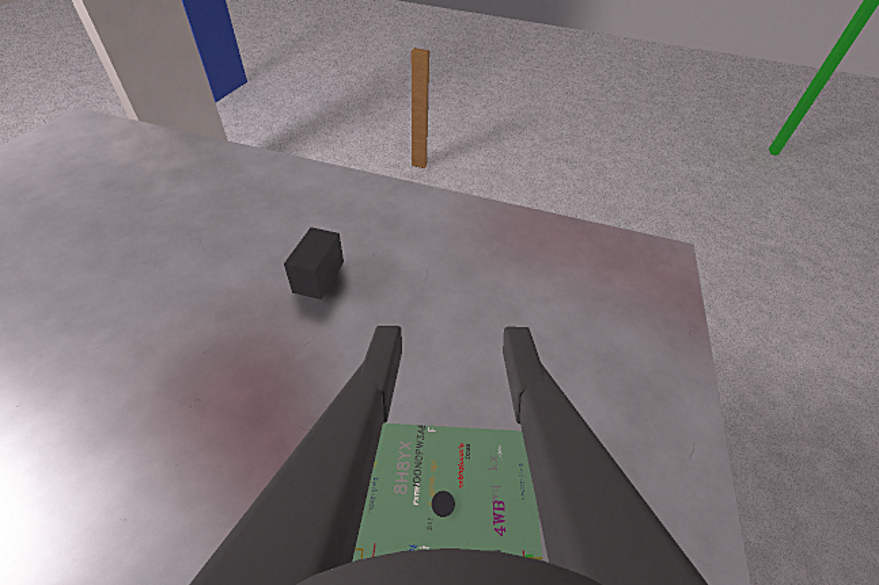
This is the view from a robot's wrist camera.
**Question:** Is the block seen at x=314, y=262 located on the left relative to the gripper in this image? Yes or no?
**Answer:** yes

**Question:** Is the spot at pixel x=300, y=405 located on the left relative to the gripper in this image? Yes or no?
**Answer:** yes

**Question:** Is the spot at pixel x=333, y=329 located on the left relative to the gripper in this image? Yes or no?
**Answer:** yes

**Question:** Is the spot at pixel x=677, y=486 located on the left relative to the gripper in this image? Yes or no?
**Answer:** no

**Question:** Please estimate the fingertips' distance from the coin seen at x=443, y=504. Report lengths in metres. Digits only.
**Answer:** 0.262

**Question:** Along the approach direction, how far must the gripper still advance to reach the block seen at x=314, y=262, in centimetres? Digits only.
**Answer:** 32.9

